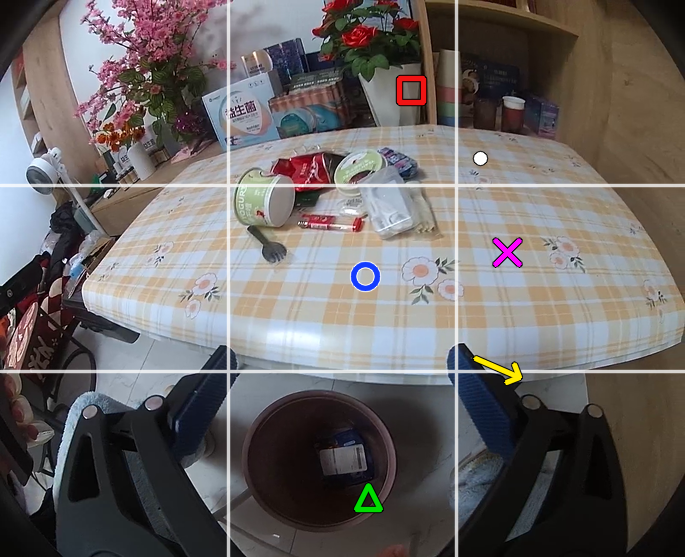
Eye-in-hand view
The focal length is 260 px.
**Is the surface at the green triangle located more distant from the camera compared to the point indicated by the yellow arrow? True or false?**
True.

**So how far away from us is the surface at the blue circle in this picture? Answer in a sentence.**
Relative to the camera, the surface at the blue circle sits at a depth of 11.0 in.

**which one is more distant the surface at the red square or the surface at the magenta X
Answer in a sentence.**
Of the surface at the red square and the surface at the magenta X, the camera is farther from the surface at the red square.

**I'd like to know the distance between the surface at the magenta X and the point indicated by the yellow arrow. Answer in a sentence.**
The distance of the surface at the magenta X from the point indicated by the yellow arrow is about 5.7 in.

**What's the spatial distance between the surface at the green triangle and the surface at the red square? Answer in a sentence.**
Between the surface at the green triangle and the surface at the red square, the distance is 38.5 in.

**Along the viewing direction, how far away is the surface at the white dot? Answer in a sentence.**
The distance between the lens and the surface at the white dot is 16.6 in.

